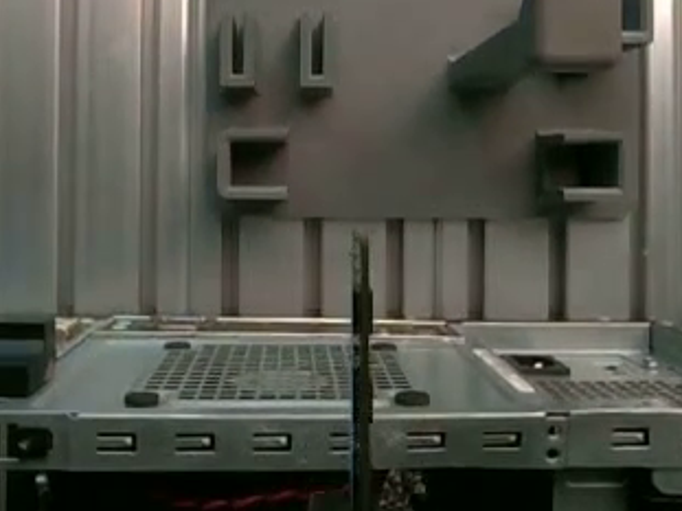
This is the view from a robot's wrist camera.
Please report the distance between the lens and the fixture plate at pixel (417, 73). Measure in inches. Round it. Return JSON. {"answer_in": 16}
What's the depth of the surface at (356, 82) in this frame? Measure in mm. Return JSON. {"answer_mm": 409}
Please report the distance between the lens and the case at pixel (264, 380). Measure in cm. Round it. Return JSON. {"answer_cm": 29}
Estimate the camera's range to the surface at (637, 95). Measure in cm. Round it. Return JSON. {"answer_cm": 42}
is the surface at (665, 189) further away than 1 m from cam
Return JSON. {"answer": false}
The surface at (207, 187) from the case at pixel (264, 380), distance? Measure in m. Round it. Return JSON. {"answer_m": 0.14}
